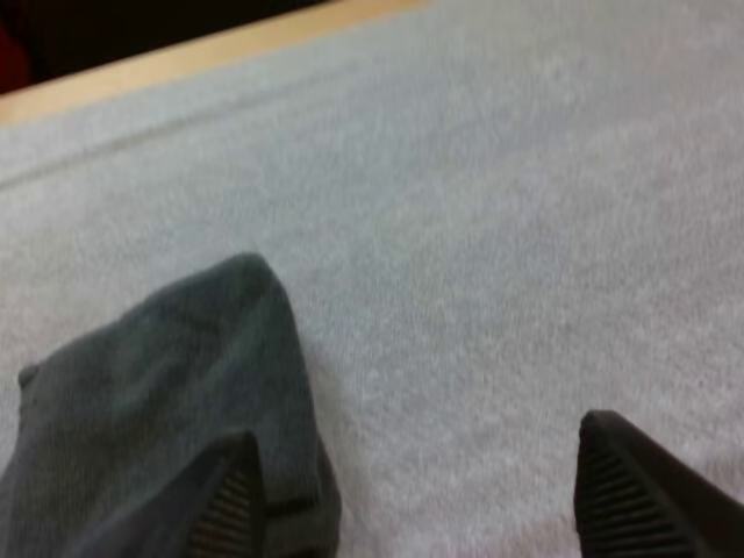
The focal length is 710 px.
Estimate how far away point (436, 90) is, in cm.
51.7
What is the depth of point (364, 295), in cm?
38.7
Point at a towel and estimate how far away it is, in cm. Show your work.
Location: (152, 385)
Edges: (20, 408), (312, 405)
Apparent size = sqrt((312 - 20)^2 + (408 - 405)^2) = 292 px
Actual size: about 13.1 cm
Depth = focal length * actual size / apparent size = 710 * 13.1 / 292 = 31.9 cm
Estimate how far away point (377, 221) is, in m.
0.427
